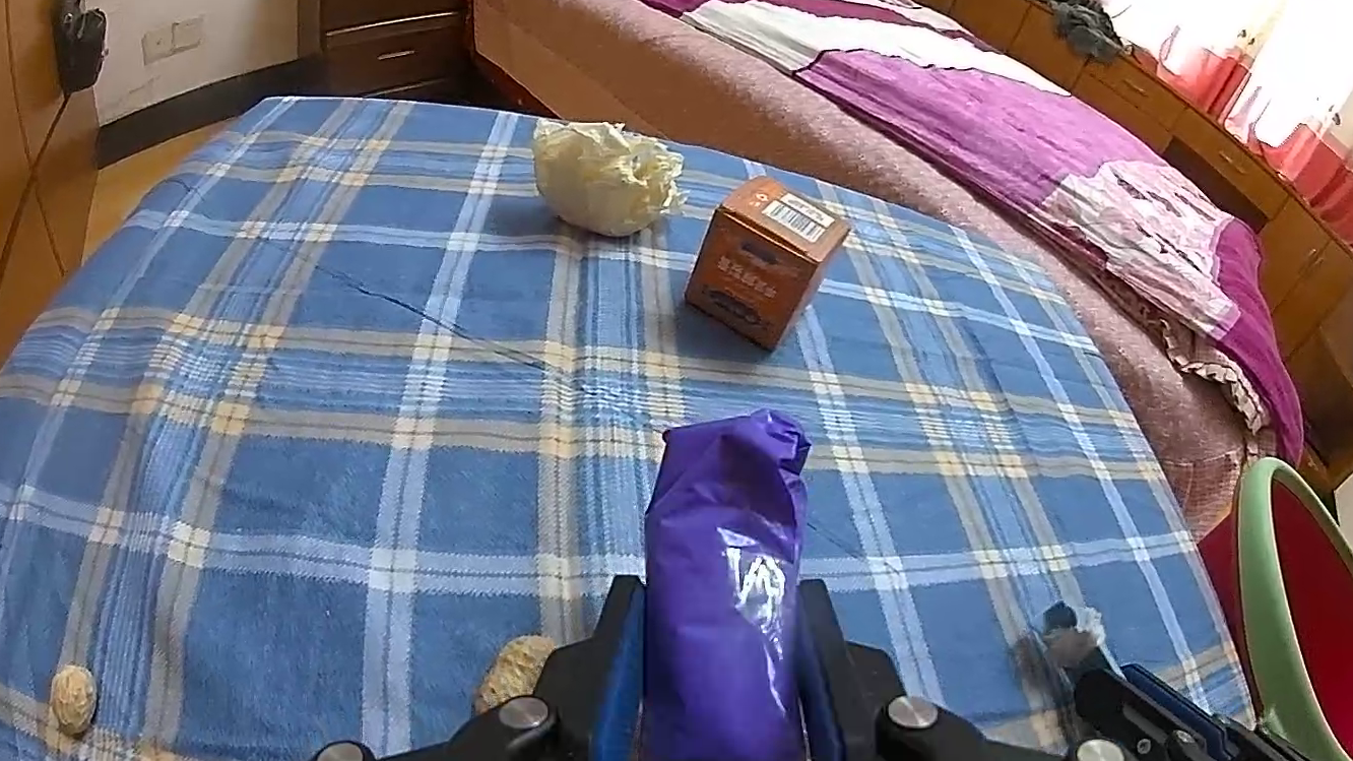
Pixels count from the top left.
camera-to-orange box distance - 0.225 m
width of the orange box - 0.047 m
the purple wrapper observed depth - 0.104 m
